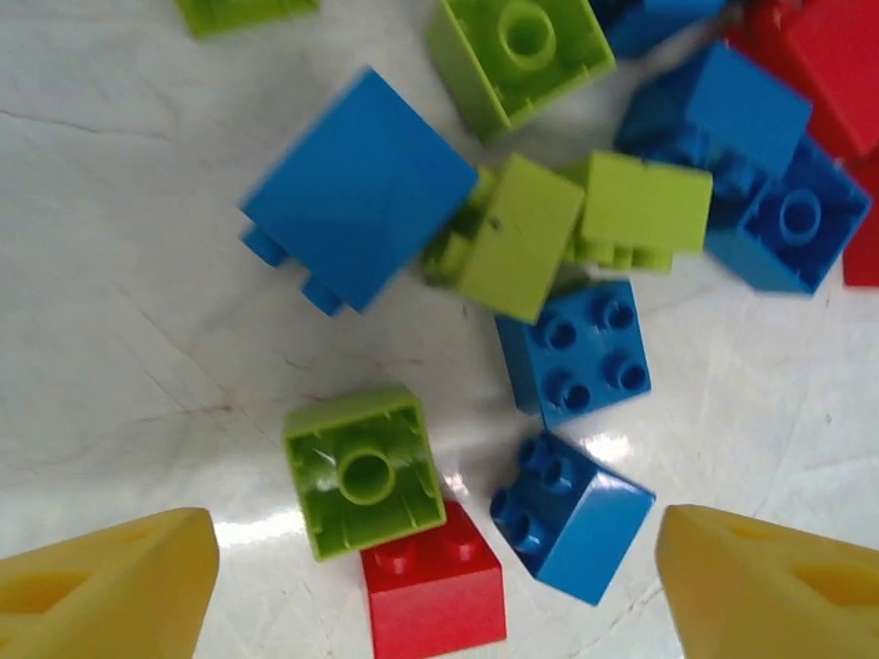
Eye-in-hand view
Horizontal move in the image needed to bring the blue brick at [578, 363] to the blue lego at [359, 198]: left.
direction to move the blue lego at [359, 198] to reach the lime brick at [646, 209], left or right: right
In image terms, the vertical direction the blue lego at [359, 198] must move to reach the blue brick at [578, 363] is down.
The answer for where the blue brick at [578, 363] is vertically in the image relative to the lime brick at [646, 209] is down.
